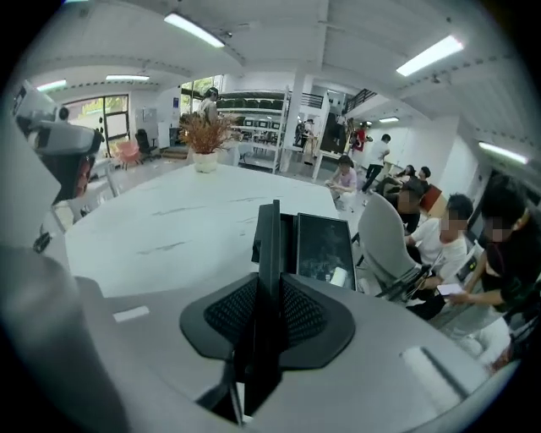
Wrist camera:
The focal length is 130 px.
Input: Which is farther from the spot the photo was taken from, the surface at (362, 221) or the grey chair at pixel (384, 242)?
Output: The surface at (362, 221) is farther.
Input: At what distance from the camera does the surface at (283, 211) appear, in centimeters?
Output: Looks like 36 centimeters.
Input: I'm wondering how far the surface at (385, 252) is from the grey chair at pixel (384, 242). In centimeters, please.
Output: Best guess: 5 centimeters.
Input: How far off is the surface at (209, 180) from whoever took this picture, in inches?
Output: 18 inches from the camera.
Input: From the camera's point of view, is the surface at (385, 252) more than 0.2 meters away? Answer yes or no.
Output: Yes
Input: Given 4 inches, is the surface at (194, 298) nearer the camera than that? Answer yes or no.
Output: No
